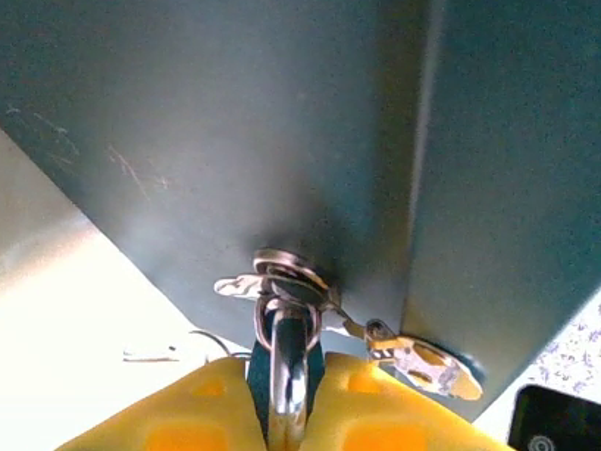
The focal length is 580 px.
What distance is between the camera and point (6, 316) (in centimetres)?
9.4

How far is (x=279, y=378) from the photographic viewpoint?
7.6 centimetres

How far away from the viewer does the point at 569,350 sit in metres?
0.683

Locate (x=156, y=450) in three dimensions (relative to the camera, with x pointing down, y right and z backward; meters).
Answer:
(0.027, -0.018, -0.071)

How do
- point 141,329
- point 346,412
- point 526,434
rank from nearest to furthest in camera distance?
point 346,412 → point 141,329 → point 526,434

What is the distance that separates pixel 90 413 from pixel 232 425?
71 millimetres

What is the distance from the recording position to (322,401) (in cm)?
8.0

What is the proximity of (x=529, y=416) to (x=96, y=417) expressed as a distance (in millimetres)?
156

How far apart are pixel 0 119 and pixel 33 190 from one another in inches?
0.66

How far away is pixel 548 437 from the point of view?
0.699 feet

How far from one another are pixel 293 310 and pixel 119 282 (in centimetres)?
5.8

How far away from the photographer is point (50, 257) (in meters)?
0.099

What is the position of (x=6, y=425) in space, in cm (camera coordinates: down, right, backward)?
(3.6, -5.3, -10.3)

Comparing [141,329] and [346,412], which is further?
[141,329]

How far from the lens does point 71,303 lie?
10.9 cm

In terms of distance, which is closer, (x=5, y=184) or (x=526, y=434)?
(x=5, y=184)

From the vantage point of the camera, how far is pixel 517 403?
0.717ft

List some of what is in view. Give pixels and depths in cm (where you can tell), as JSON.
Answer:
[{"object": "small metal key", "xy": [431, 365]}, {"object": "dark-blue painted box", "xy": [257, 47]}, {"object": "padlock", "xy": [287, 372], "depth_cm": 7.6}]
